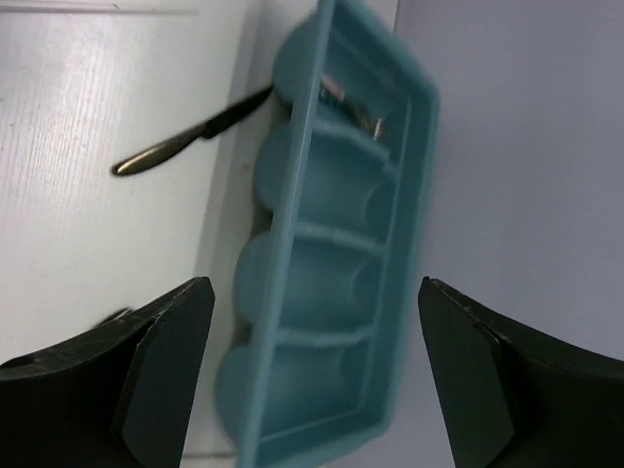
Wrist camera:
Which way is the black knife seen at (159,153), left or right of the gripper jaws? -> For the black knife seen at (159,153), it's left.
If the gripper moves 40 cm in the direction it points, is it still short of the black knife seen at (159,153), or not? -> no
